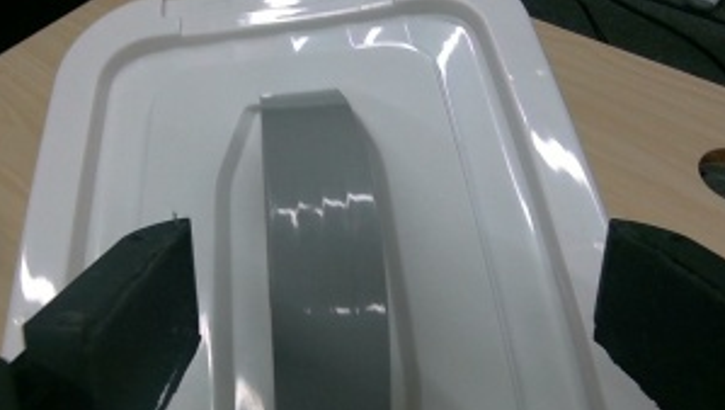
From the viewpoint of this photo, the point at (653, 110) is 0.393 m away.
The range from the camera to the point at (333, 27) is 0.226 m.
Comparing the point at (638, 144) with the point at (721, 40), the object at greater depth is the point at (721, 40).
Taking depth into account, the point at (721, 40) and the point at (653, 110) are 1.325 m apart.
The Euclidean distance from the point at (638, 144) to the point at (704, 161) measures 0.047 m.
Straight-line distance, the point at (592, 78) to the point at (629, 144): 0.069 m.
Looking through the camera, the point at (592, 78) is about 0.415 m away.
